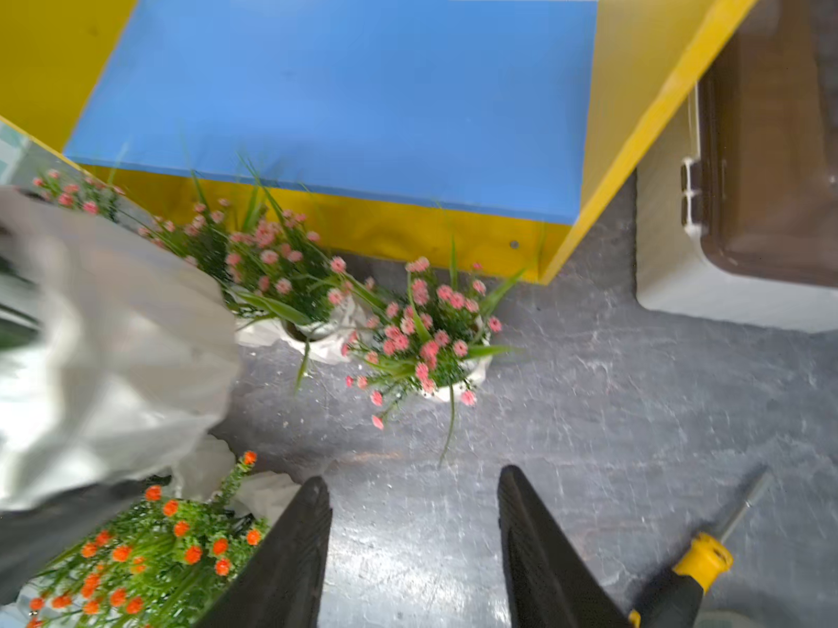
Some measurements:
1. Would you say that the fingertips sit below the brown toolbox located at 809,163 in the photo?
Yes.
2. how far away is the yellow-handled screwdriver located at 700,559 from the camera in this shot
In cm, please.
Roughly 29.4 cm.
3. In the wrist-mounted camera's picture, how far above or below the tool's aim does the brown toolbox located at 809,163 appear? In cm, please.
6.7 cm up.
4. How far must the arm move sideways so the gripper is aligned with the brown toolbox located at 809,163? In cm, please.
20.6 cm to the right.
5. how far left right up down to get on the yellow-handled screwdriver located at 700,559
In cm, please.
24.5 cm to the right and 22.2 cm down.
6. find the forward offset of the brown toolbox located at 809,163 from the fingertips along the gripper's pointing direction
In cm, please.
Roughly 13.0 cm.
